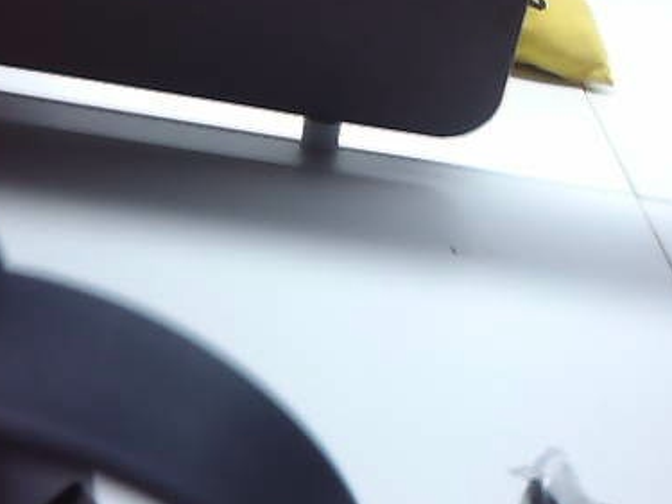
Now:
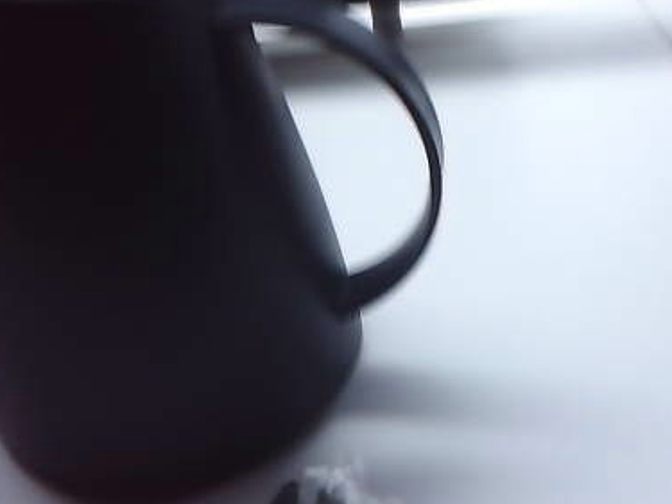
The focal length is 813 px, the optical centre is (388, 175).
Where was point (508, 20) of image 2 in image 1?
[473, 176]
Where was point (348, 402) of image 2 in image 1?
out of view
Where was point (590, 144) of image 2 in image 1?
[568, 427]
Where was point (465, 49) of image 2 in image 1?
[414, 201]
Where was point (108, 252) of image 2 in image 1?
out of view
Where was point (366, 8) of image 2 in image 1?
[301, 115]
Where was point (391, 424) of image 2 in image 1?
out of view
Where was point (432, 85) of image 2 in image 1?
[364, 256]
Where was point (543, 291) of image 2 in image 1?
out of view
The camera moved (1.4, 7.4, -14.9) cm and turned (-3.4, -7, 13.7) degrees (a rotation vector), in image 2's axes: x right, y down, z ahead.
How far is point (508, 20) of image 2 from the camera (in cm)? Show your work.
Match in image 1: (473, 176)
Lens distortion: small
Corrected for the turn = (473, 176) rotated by (3.4, 7, -13.7) degrees = (567, 95)
Shift in y = 95 - 20 = 75 px
Pixels from centre = 95 - 175 = -80 px
Depth = (focal length × move down - pixels from centre × move ahead) / shift = (813 × 7.4 - (-80) × (-14.9)) / 75 = (6016.2 - 1192) / 75 = 4824.2 / 75 = 64.3 cm
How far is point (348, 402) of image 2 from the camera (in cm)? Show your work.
Match in image 1: out of view, so can't triangulate
Depth by eye ≈ 31.5 cm
